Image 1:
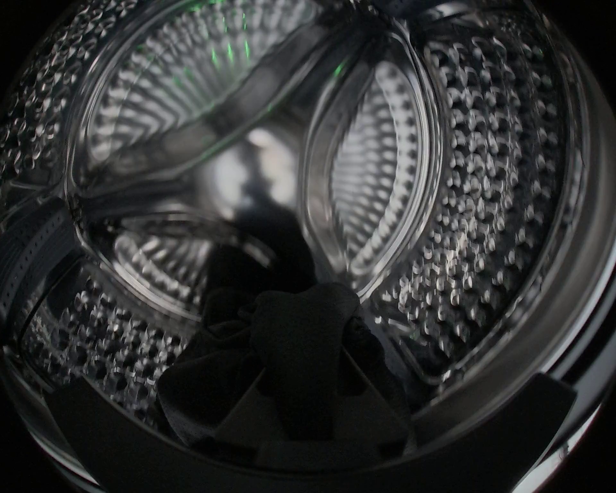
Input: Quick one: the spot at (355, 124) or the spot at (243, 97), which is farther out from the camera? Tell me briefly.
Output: the spot at (355, 124)
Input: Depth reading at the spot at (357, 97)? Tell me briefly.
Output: Approximately 0.115m.
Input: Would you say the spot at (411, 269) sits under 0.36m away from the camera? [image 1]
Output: yes
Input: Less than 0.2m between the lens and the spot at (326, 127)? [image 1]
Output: yes
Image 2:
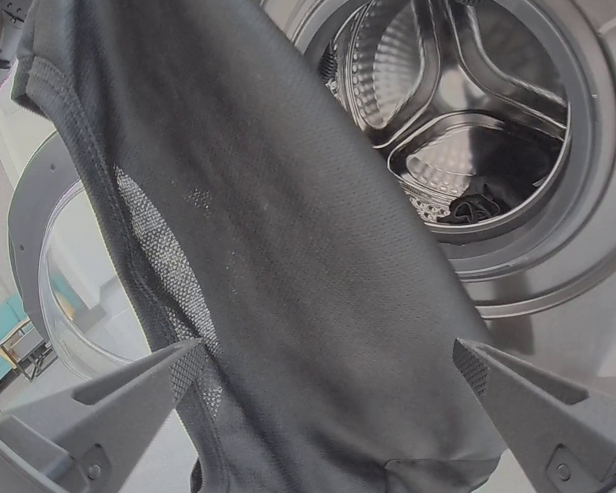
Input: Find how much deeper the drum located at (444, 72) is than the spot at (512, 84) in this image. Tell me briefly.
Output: 0.051m more distance.
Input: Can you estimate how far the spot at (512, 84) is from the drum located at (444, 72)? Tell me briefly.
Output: They're about 0.119m apart.
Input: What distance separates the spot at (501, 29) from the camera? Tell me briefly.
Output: Depth: 0.269m.
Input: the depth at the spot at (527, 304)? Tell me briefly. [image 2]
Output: Maybe 0.237m.
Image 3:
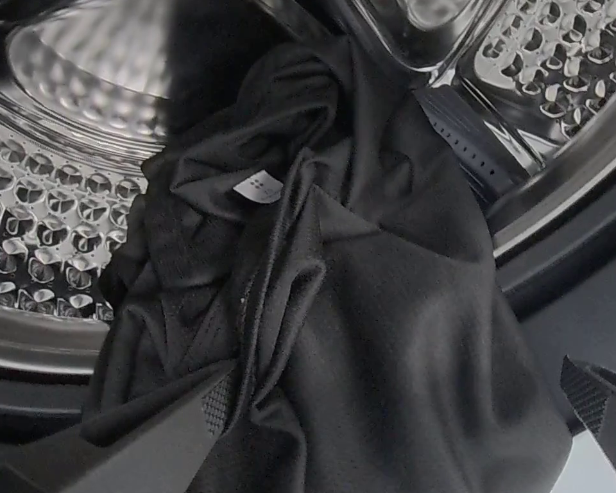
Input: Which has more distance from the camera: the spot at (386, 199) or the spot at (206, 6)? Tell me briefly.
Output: The spot at (206, 6) is the more distant one.
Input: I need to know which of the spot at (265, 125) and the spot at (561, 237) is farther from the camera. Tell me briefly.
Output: That would be the spot at (265, 125).
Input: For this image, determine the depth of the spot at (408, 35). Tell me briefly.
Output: About 0.259m from the camera.
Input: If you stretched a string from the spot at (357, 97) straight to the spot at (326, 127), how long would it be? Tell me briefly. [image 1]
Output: roughly 0.045m
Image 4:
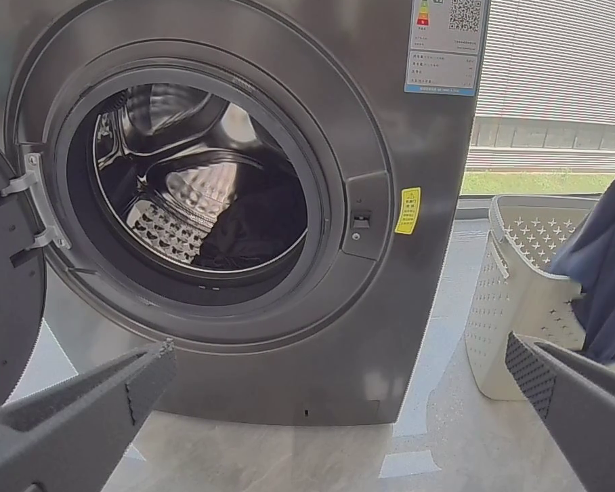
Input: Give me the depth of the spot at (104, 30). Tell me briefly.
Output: 0.255m from the camera.
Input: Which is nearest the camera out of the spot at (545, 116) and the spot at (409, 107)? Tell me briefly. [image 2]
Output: The spot at (545, 116).
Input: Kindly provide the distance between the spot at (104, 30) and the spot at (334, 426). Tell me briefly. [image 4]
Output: Estimated: 0.691m.
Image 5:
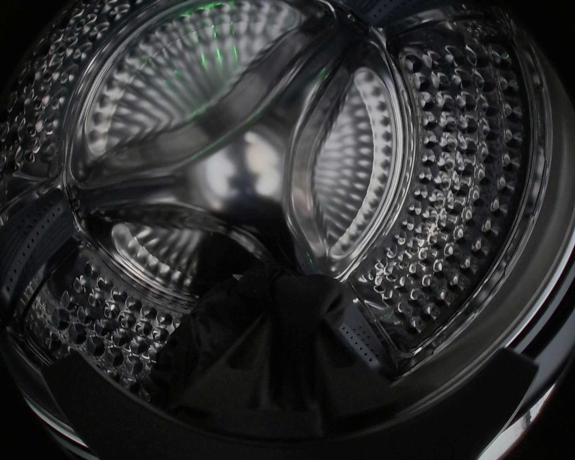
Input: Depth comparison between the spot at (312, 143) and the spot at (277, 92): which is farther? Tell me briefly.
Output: Farther: the spot at (312, 143)
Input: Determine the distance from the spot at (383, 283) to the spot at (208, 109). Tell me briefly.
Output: Straight line: 0.334m.
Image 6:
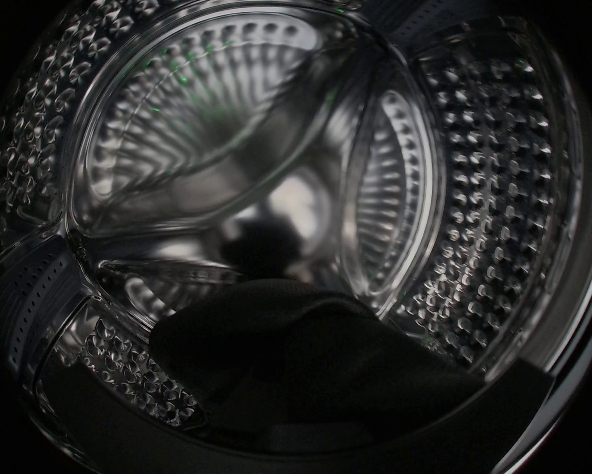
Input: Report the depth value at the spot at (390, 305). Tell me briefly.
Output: The camera is 0.247m from the spot at (390, 305).
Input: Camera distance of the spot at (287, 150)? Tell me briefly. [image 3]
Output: 0.146m.
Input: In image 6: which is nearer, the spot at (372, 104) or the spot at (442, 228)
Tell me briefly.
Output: The spot at (372, 104) is nearer.
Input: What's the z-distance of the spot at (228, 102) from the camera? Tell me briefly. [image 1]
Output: Roughly 0.091m from the viewpoint.
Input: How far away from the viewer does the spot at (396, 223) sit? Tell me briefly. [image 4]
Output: 0.352m, roughly.
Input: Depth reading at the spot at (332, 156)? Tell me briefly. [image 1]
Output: 0.138m.
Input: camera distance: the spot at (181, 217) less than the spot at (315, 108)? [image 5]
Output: no
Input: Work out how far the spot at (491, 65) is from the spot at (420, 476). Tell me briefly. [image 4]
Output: Close to 1.111m.
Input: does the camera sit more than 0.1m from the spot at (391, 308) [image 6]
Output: yes
